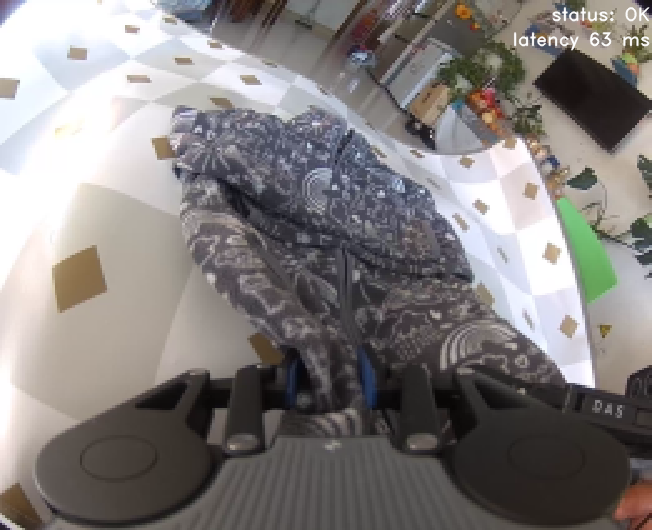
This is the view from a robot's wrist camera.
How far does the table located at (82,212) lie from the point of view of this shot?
approximately 0.188 m
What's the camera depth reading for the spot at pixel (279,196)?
approximately 0.271 m
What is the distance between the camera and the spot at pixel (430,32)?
approximately 1.986 m
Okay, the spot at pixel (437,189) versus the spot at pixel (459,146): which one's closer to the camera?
the spot at pixel (437,189)
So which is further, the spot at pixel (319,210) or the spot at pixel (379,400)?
the spot at pixel (319,210)
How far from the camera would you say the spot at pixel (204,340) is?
approximately 0.193 m
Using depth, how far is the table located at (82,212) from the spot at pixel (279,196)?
approximately 0.184 m
